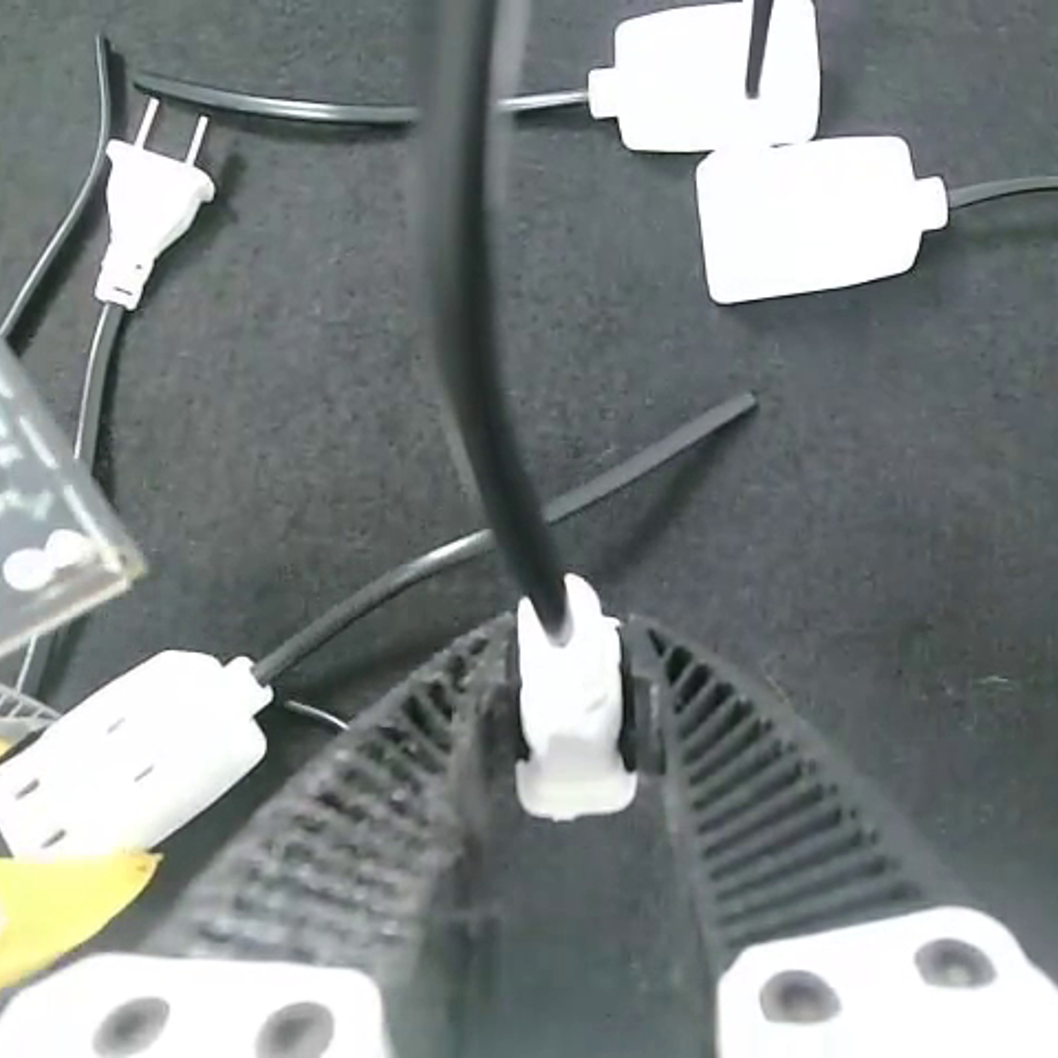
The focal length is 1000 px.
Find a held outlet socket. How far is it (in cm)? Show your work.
Pixel: (126, 752)
Opposite edges: (88, 697), (180, 826)
Apparent size = √((180 − 88)² + (826 − 697)²) = 158 px
Actual size ≈ 3.2 cm
Depth = focal length × actual size ÷ apparent size = 1000 × 3.2 ÷ 158 = 20.3 cm
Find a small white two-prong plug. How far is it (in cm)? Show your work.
Pixel: (565, 710)
Opposite edges: (520, 702), (621, 691)
Apparent size = √((621 − 520)² + (702 − 691)²) = 102 px
Actual size ≈ 1.2 cm
Depth = focal length × actual size ÷ apparent size = 1000 × 1.2 ÷ 102 = 11.8 cm
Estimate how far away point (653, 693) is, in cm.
11.4
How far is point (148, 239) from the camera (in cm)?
24.8
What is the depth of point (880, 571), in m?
0.216
